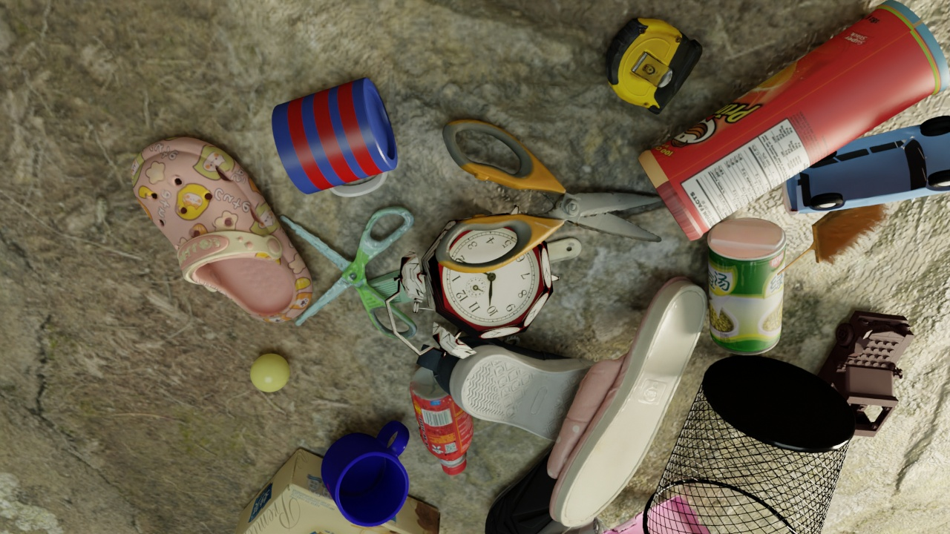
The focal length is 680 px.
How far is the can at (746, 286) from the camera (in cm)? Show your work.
Edge pixels: (747, 217), (746, 355)
True size across the line of sight ≈ 13.1 cm
Size in pixels = sqrt((747 - 746)^2 + (355 - 217)^2) = 138 px
Distance = focal length * true size / size in pixels = 680 * 13.1 / 138 = 64.6 cm
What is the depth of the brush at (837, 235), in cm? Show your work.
Edge pixels: (777, 274), (884, 206)
True size across the line of sight ≈ 11.4 cm
Size in pixels = sqrt((884 - 777)^2 + (274 - 206)^2) = 127 px
Distance = focal length * true size / size in pixels = 680 * 11.4 / 127 = 61.0 cm
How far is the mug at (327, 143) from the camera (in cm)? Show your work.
Edge pixels: (280, 158), (390, 122)
True size across the line of sight ≈ 9.6 cm
Size in pixels = sqrt((390 - 280)^2 + (158 - 122)^2) = 116 px
Distance = focal length * true size / size in pixels = 680 * 9.6 / 116 = 56.3 cm
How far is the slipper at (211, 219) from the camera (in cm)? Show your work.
Edge pixels: (164, 139), (277, 321)
True size across the line of sight ≈ 18.7 cm
Size in pixels = sqrt((277 - 164)^2 + (321 - 139)^2) = 214 px
Distance = focal length * true size / size in pixels = 680 * 18.7 / 214 = 59.4 cm
